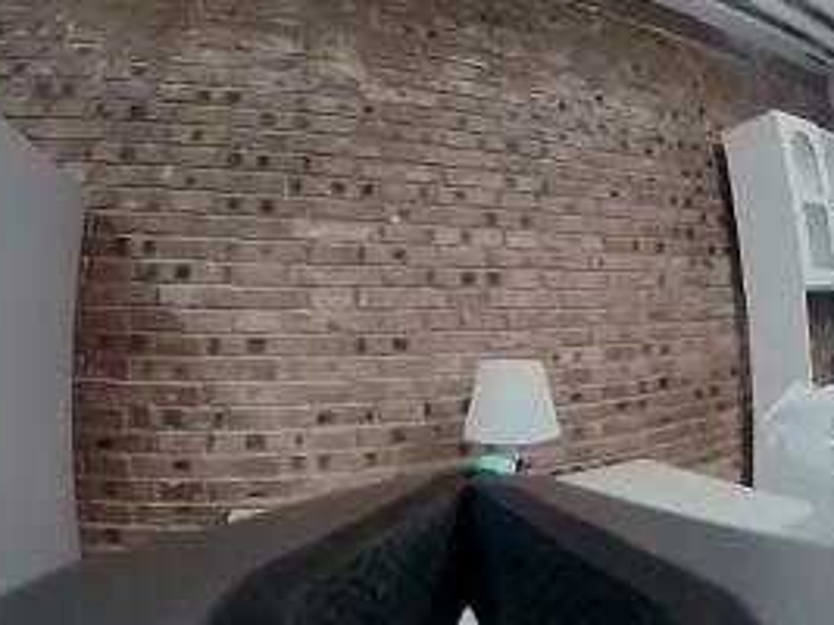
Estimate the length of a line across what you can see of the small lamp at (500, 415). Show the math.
Real size ~ 17.8 cm
Opposite edges: (470, 415), (554, 415)
Size in the image = 554 - 470 = 84 px
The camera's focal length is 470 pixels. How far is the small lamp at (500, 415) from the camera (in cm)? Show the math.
Depth = focal length * real size / size in the image = 470 * 17.8 / 84 = 99.6 cm
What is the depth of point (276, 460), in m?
1.02
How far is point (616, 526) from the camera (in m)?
0.08
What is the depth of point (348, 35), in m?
1.28
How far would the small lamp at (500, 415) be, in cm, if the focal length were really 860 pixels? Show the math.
Depth = focal length * real size / size in the image = 860 * 17.8 / 84 = 182.2 cm
